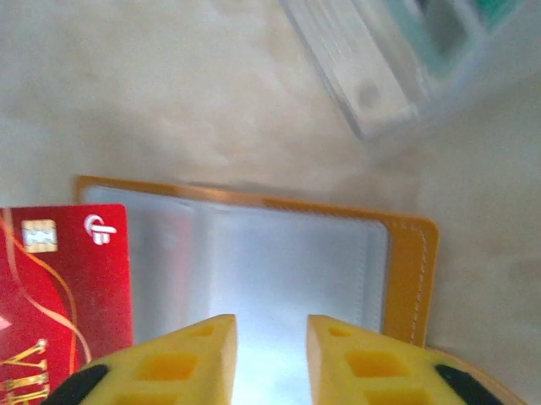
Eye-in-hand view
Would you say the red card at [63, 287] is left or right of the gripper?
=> left
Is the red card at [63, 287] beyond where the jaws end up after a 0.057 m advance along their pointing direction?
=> Nope
